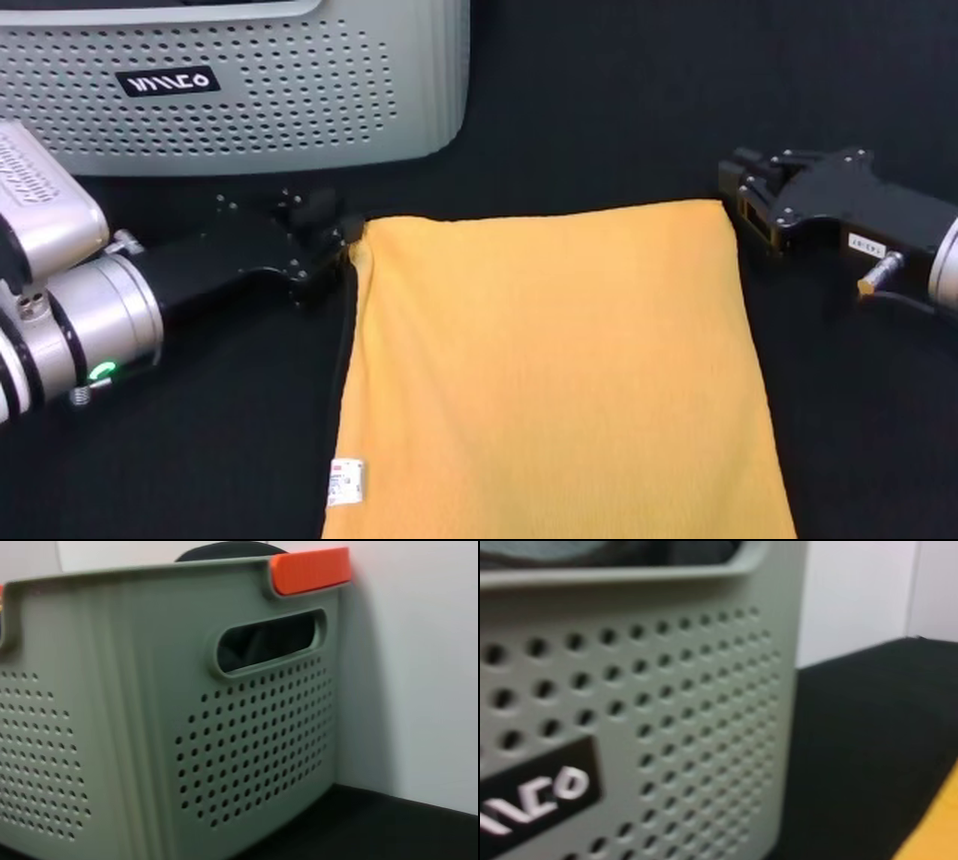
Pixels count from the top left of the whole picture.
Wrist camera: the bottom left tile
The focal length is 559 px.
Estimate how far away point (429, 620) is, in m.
0.46
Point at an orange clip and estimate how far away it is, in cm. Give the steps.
Location: (309, 570)
Edges: (308, 552), (313, 590)
Apparent size = √((313 − 308)² + (590 − 552)²) = 38 px
Real size ≈ 2.7 cm
Depth = focal length × real size / apparent size = 559 × 2.7 / 38 = 39.7 cm
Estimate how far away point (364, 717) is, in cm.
52.5
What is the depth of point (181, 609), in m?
0.33
